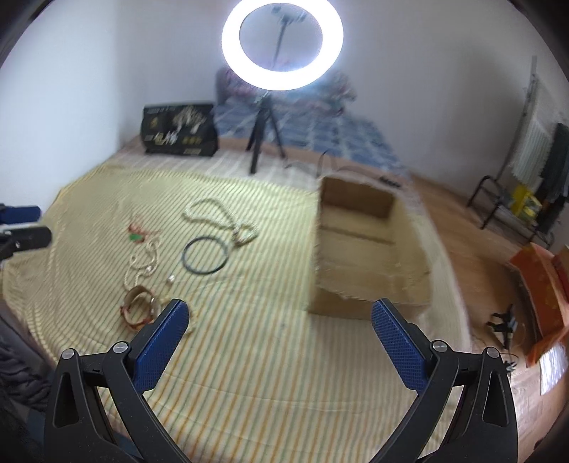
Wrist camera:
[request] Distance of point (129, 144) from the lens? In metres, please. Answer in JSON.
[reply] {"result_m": 0.57}
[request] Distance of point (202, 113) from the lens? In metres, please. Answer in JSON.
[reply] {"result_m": 0.48}
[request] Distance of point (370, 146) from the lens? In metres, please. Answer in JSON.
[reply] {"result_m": 0.88}
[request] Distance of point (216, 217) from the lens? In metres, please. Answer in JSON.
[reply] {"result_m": 0.37}
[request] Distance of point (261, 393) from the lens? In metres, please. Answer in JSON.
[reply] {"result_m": 0.19}
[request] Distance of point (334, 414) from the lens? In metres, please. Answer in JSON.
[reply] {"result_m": 0.18}
